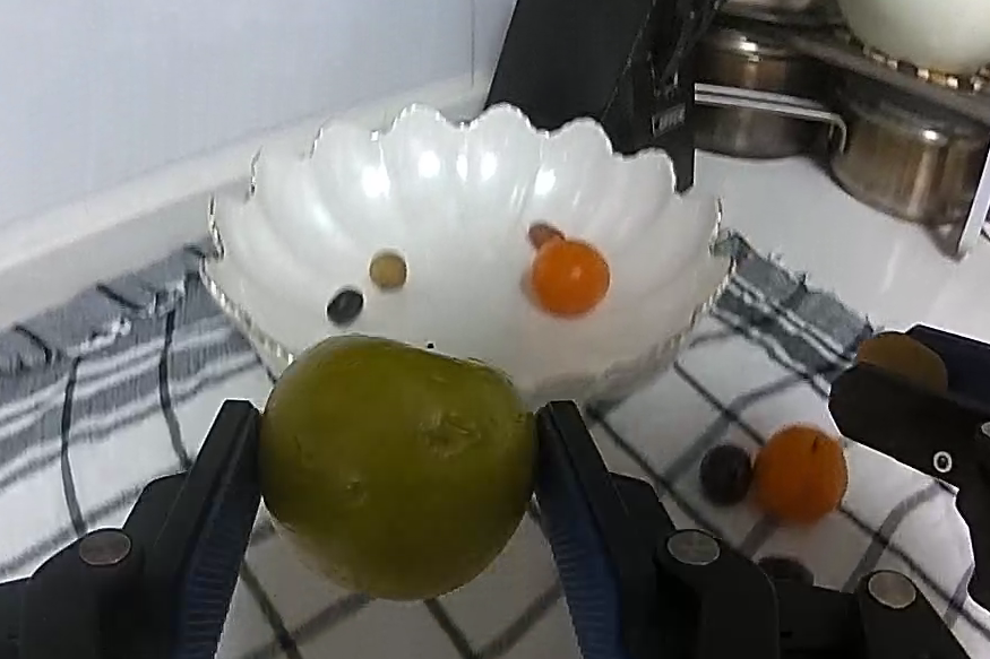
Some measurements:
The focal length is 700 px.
Operator: For an arm entering from the left edge of the camera's view, which of the large green fruit at (x=395, y=452) or the knife block at (x=590, y=34) is first in line?
Robot: the large green fruit
Operator: In 'from the camera, the large green fruit at (x=395, y=452) is on the ___ of the knife block at (x=590, y=34)', which option is incorrect, left or right?
Robot: right
Operator: Which of the knife block at (x=590, y=34) or the large green fruit at (x=395, y=452) could the wrist camera touch with a longer straight move?
Robot: the knife block
Operator: After exchanging the positions of the large green fruit at (x=395, y=452) and the knife block at (x=590, y=34), would the camera see the knife block at (x=590, y=34) as the nearer of the two?
Robot: yes
Operator: Starting a slow downward pan at the top of the picture, which would a viewer see before the other: the knife block at (x=590, y=34) or the large green fruit at (x=395, y=452)?
Robot: the knife block
Operator: If a printer prints this photo starting from its top edge, which of the large green fruit at (x=395, y=452) or the knife block at (x=590, y=34) gets printed first?
Robot: the knife block
